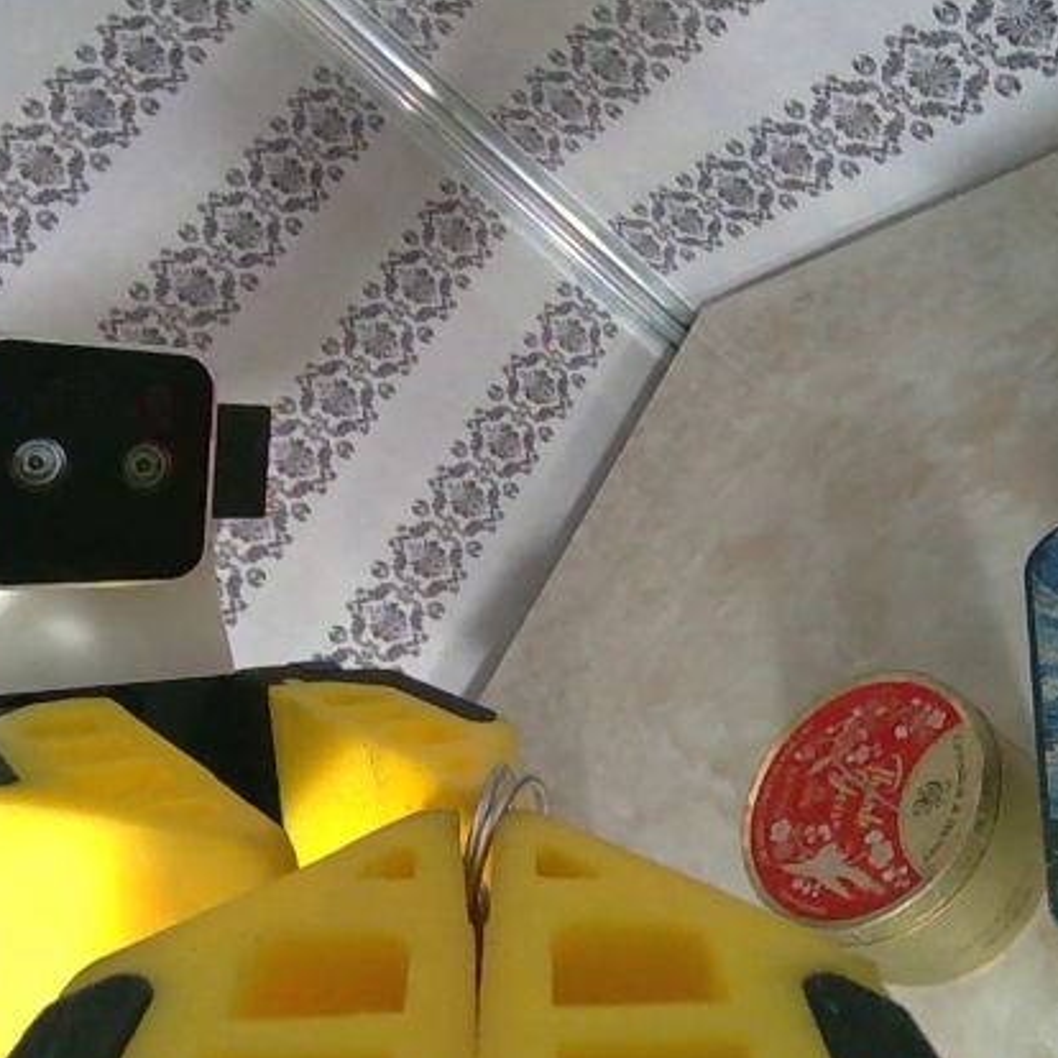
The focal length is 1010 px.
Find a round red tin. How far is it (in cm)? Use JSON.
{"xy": [898, 824], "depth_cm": 32.1}
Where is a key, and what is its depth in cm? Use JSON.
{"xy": [484, 839], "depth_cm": 8.4}
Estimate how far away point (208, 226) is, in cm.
75.9
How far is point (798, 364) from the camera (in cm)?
66.1
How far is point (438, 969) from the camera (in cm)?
6.5
